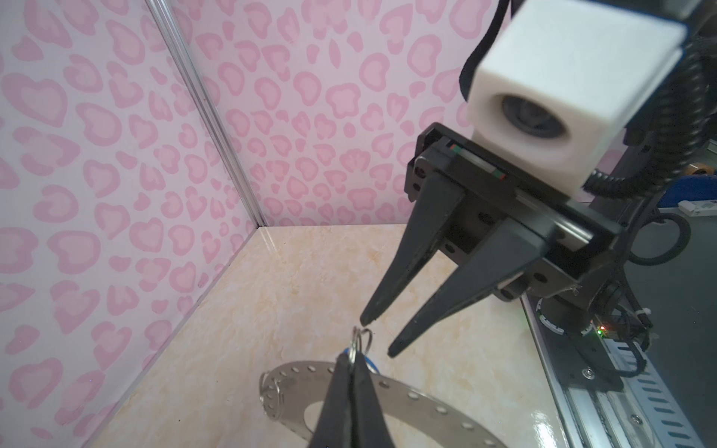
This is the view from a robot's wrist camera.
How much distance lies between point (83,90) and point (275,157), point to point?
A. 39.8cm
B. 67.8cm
A
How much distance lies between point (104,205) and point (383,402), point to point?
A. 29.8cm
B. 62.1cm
B
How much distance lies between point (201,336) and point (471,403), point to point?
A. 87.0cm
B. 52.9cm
B
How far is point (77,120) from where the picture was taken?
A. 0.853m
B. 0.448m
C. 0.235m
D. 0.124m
B
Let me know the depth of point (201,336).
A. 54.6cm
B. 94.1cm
A
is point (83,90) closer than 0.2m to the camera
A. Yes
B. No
B
